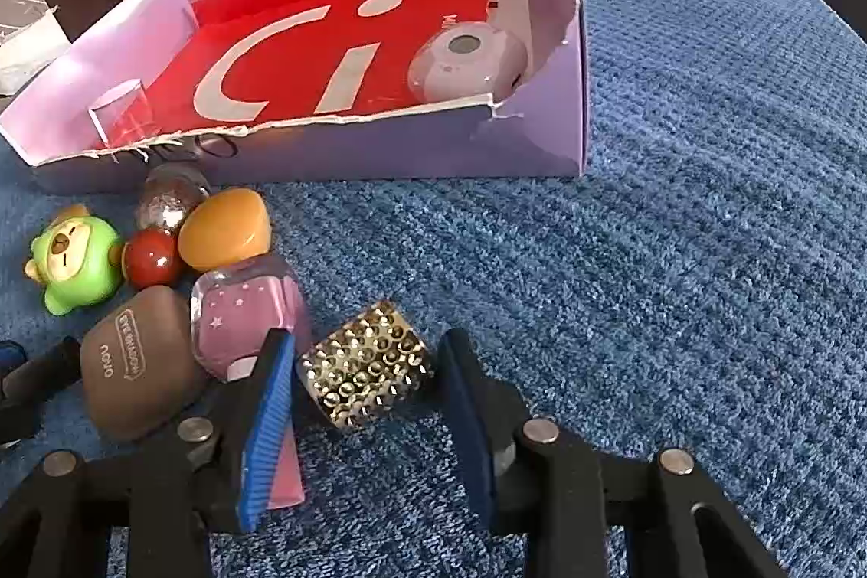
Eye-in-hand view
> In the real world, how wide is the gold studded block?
0.031 metres
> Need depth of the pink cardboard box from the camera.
0.139 metres
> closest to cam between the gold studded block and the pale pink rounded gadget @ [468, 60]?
the gold studded block
